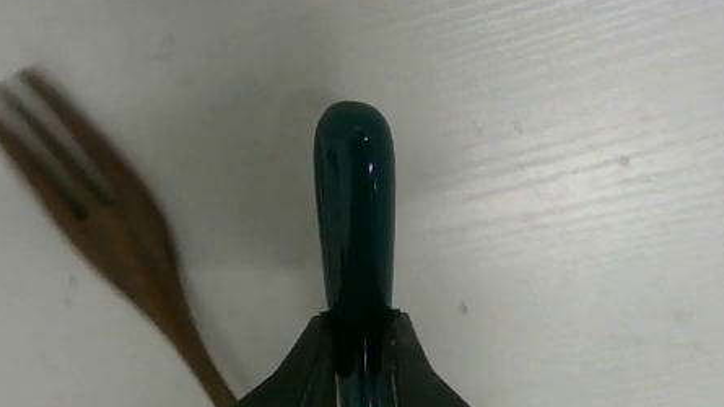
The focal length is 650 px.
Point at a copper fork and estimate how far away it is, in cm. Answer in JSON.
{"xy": [109, 217], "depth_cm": 15.3}
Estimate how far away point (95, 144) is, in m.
0.145
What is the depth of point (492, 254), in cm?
16.6
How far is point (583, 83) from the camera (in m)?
0.145
